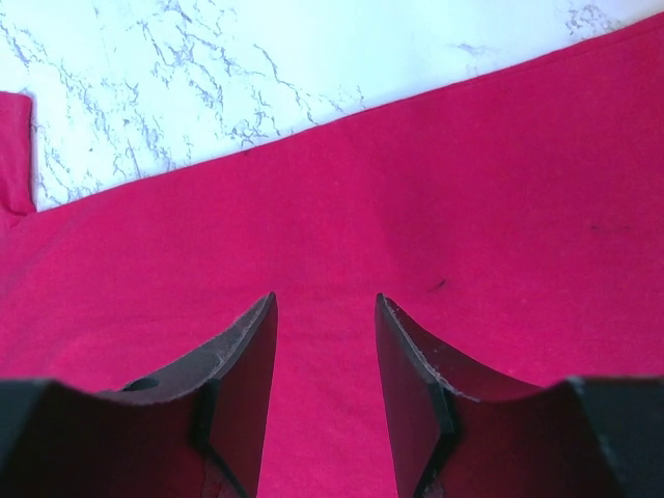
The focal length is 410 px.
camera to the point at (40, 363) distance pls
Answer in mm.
Maybe 312 mm.
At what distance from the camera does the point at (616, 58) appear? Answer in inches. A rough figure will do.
About 7 in.
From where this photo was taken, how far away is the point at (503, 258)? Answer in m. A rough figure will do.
I'd estimate 0.20 m.
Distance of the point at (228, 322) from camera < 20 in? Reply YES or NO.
YES
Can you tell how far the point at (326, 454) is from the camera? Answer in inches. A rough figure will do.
The point at (326, 454) sits about 9 in away.
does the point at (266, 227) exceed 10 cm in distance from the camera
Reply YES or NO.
YES
